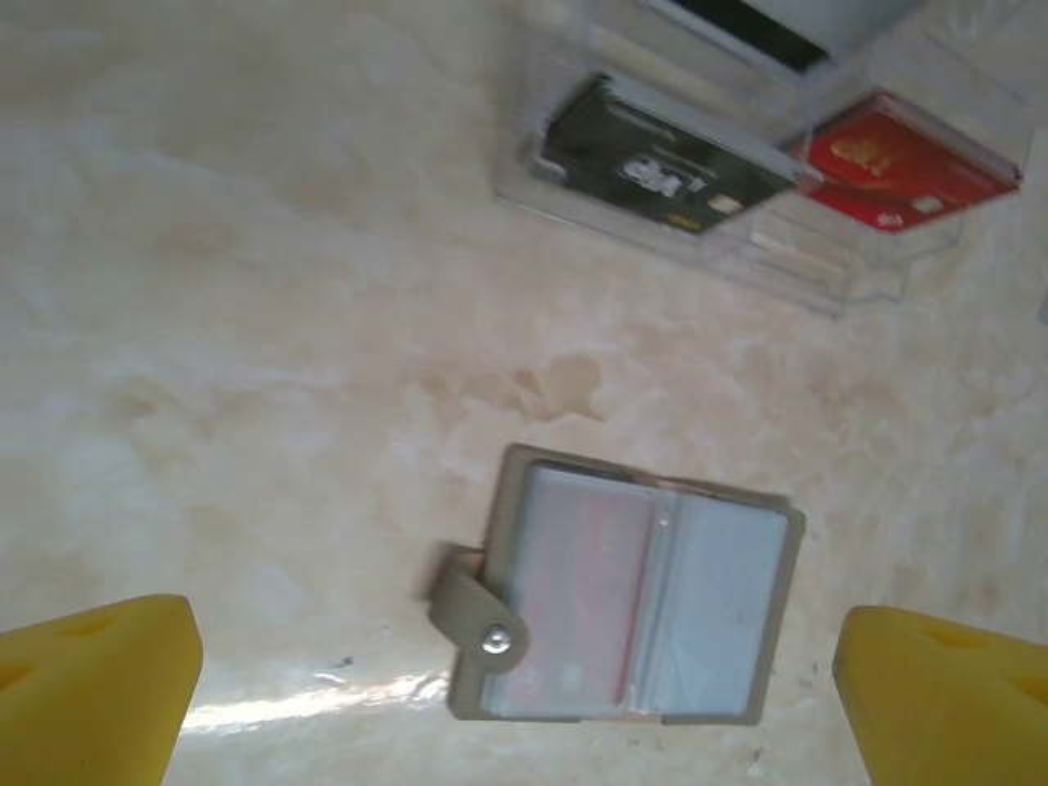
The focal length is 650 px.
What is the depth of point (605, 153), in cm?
22.6
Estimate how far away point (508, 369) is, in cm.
24.7
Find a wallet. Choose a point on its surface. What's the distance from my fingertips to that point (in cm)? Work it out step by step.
Where the fingertips would meet: at (518, 633), depth ≈ 9.4 cm
Wallet: at (624, 590), depth ≈ 26.3 cm
Forward = object depth - fingertip depth = 26.3 - 9.4 = 16.9 cm
Right of the fingertips ≈ 4.5 cm
Down from the fingertips ≈ 4.4 cm
Total distance = √(forward² + right² + down²) = √(16.9² + 4.5² + 4.4²) = 18.0 cm
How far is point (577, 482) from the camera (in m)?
0.252
